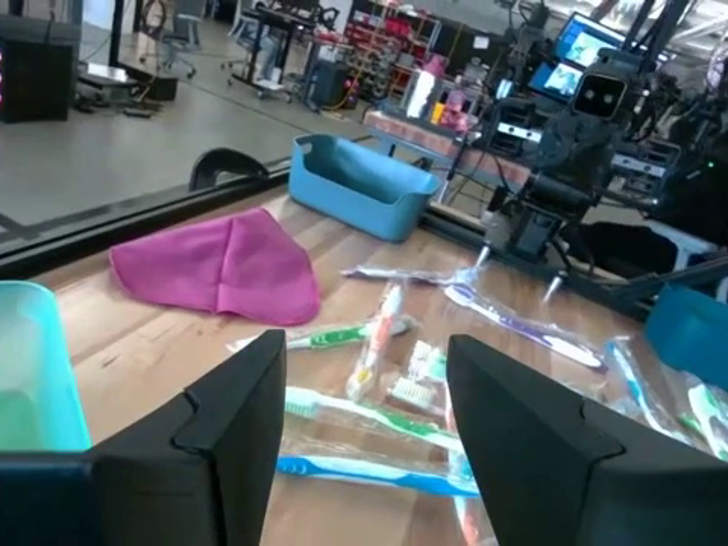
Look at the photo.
| the surface at [158, 99]–the surface at [291, 43] distance | 1.57m |
| sensor-to-surface at [158, 99] distance | 4.42m |
| the surface at [34, 140] or the surface at [243, 72] in front | the surface at [34, 140] |
